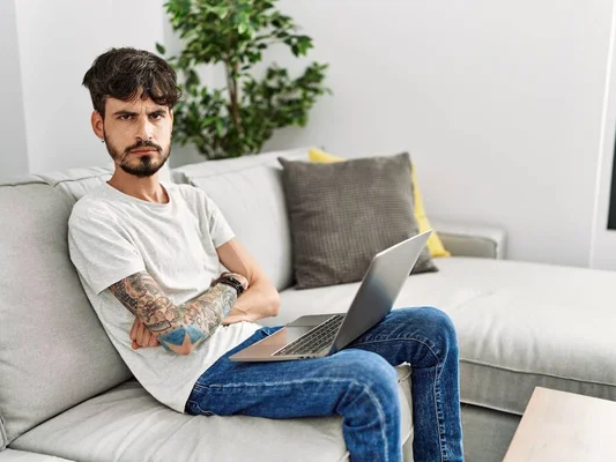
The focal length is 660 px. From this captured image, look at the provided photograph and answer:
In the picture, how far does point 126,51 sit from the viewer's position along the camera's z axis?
1.51m

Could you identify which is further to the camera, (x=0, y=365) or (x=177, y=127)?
(x=177, y=127)

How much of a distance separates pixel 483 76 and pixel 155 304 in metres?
1.94

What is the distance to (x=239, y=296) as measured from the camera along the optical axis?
65.7 inches

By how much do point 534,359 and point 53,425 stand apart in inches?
46.2

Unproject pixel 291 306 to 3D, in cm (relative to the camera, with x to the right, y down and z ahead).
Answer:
(-5, 24, 206)

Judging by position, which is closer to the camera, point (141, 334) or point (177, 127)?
point (141, 334)

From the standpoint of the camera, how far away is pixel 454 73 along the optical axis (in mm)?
2823

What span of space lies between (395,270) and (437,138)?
160 cm

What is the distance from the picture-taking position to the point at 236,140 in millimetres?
2890

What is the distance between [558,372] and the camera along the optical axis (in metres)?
1.70

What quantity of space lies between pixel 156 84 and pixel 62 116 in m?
0.65

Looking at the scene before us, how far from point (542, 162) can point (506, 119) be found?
0.76 feet

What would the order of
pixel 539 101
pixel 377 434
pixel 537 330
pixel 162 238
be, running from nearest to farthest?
1. pixel 377 434
2. pixel 162 238
3. pixel 537 330
4. pixel 539 101

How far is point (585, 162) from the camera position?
8.69 ft

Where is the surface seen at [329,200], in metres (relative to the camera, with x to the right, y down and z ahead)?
(0.08, -0.11, 2.30)

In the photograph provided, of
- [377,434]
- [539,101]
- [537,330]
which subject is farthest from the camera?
[539,101]

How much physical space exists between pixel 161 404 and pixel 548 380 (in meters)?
0.98

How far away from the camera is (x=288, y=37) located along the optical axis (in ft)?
9.84

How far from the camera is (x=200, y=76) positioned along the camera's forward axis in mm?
3213

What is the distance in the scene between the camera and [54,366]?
54.3 inches

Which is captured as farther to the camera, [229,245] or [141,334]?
[229,245]

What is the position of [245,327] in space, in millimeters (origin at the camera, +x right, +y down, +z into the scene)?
(-150, 232, 1593)
